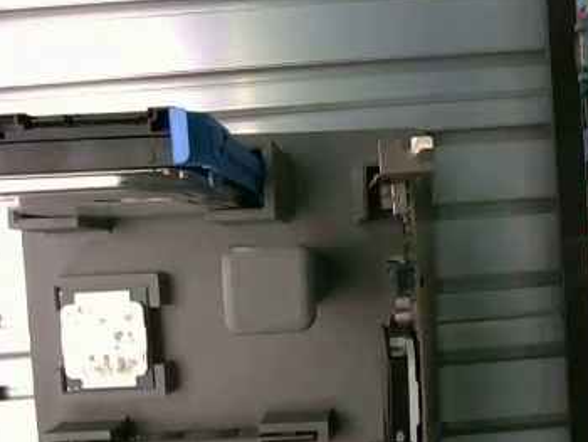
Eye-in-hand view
Which lies at a shorter distance from the camera: the gpu seen at [407, 320] or the tray seen at [340, 387]?
=> The gpu is closer to the camera.
Camera-wise, point [195, 368] or point [395, 378], which is closer?
=> Point [395, 378].
Estimate how far from the lens point [214, 310] is. Roughly is fine.
=> Maybe 360 mm.
What is the direct line distance between the tray seen at [340, 387] and point [437, 133]? Roughly is fine.
=> ~146 mm
Judging from the image, how far is point [395, 378] from the gpu seen at [407, 320]? Roughly is fine.
=> 26 mm or so.
